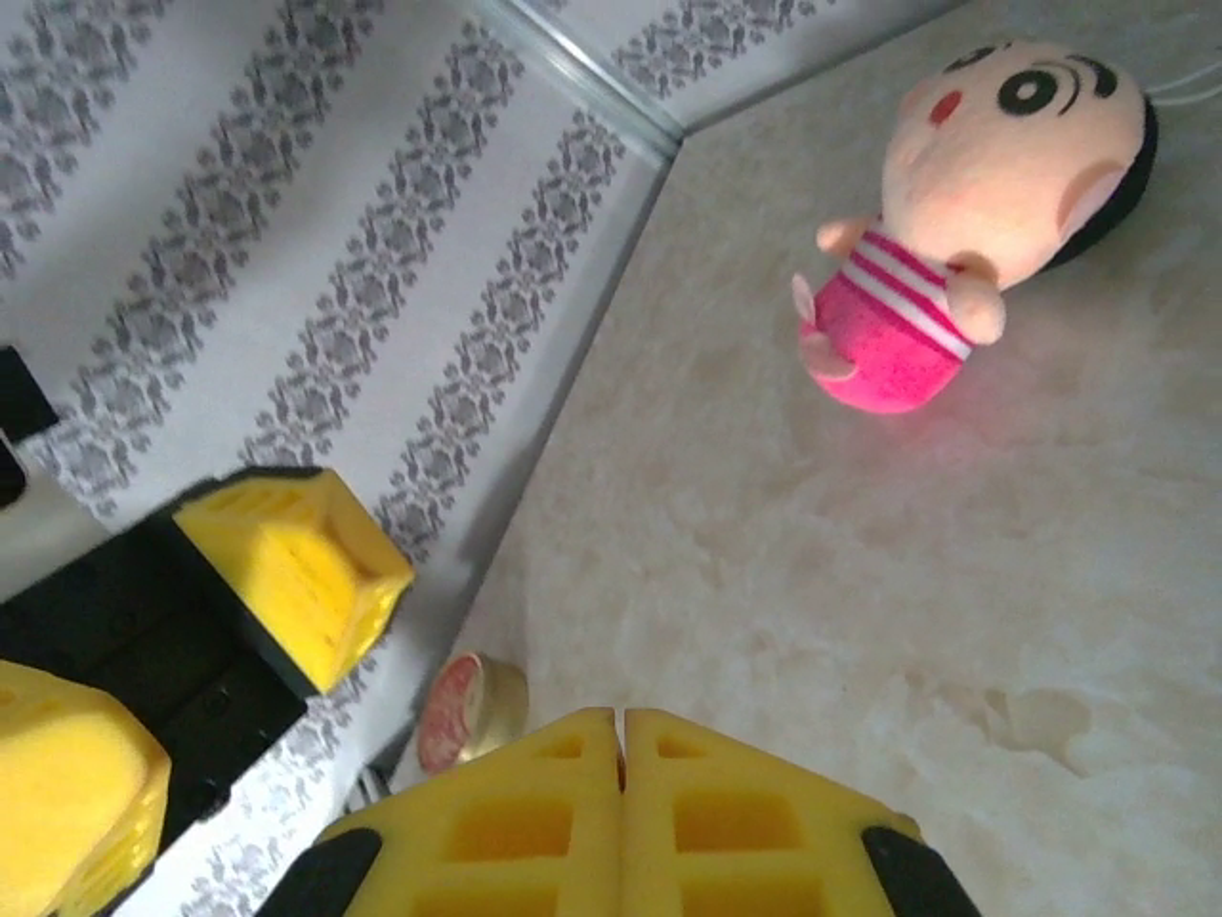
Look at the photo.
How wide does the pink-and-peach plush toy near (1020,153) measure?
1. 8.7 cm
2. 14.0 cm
1. 8.7 cm
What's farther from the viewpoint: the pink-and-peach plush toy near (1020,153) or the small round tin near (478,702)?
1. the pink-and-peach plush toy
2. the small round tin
2. the small round tin
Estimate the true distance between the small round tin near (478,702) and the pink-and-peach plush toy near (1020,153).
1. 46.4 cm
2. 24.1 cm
1. 46.4 cm
